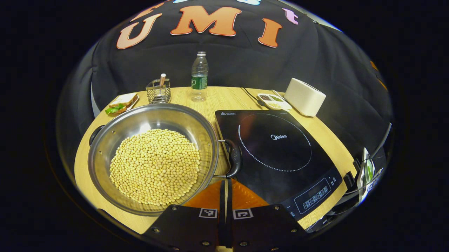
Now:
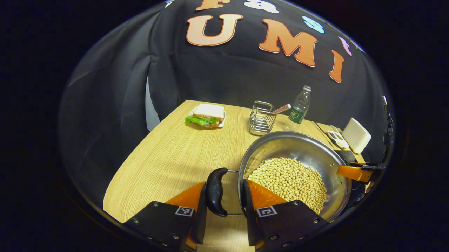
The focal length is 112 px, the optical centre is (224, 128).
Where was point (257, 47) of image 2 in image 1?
[170, 33]
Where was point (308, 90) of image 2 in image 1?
[203, 55]
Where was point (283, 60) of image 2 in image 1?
[197, 38]
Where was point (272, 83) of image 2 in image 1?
[187, 61]
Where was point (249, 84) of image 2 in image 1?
[167, 67]
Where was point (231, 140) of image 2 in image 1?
hidden
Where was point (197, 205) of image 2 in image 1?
on the gripper
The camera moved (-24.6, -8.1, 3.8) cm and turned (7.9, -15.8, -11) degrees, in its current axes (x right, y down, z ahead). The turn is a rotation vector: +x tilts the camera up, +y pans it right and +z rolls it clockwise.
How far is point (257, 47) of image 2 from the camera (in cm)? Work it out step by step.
Match in image 1: (170, 33)
Lens distortion: too large to triangulate
Estimated depth ≈ 41.8 cm
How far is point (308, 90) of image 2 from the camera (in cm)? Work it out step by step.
Match in image 1: (203, 55)
Lens distortion: too large to triangulate
Estimated depth ≈ 30.7 cm
